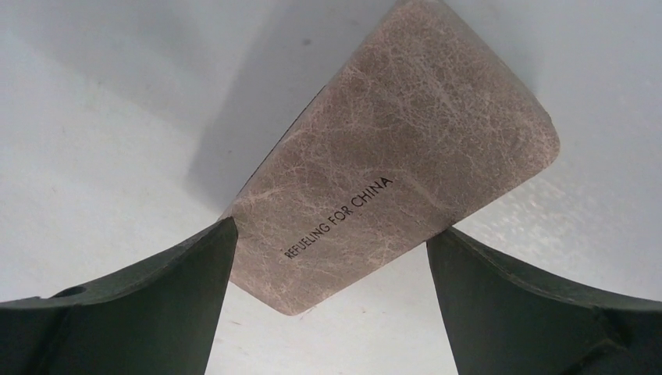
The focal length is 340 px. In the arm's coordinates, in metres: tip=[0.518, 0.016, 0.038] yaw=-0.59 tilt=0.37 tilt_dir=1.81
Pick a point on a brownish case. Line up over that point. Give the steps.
Brownish case: pixel (407, 156)
Going straight down, the gripper lands at: (330, 225)
Gap right in the image ≈ 0.028 m
Gap up in the image ≈ 0.046 m
Image right, in the arm's axes = (cos(yaw), sin(yaw)) = (cos(-0.59), sin(-0.59)) = (0.831, -0.556)
Image up, in the arm's axes = (-sin(yaw), cos(yaw)) = (0.556, 0.831)
Move = gap right · image right + gap up · image up = 0.028 · (0.831, -0.556) + 0.046 · (0.556, 0.831) = (0.049, 0.023) m
New position = tip + move = (0.518, 0.016) + (0.049, 0.023) = (0.567, 0.039) m
Distance to move = √(0.049² + 0.023²) = 0.054 m
Lined up before moving (within 0.02 m)? 0.054 ≥ 0.02, so no
